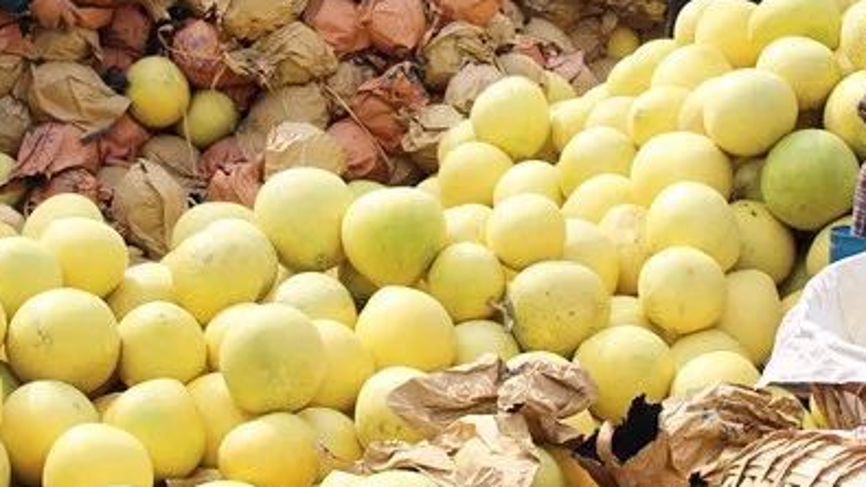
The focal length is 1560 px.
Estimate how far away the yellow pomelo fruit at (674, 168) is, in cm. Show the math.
Endpoints: (630, 168), (732, 168)
Physical size ≈ 22.1 cm
Apparent size = 732 − 630 = 102 px
Depth = focal length × physical size / apparent size = 1560 × 22.1 / 102 = 338.0 cm
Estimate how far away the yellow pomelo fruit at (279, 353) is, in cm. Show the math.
Endpoints: (272, 304), (272, 413)
Physical size ≈ 17.6 cm
Apparent size = 413 − 304 = 109 px
Depth = focal length × physical size / apparent size = 1560 × 17.6 / 109 = 251.9 cm
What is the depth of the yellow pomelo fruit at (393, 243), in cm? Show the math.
Endpoints: (341, 237), (446, 237)
Physical size ≈ 19.9 cm
Apparent size = 446 − 341 = 105 px
Depth = focal length × physical size / apparent size = 1560 × 19.9 / 105 = 295.7 cm
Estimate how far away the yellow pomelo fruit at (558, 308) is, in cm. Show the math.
Endpoints: (506, 308), (609, 308)
Physical size ≈ 18.9 cm
Apparent size = 609 − 506 = 103 px
Depth = focal length × physical size / apparent size = 1560 × 18.9 / 103 = 286.3 cm
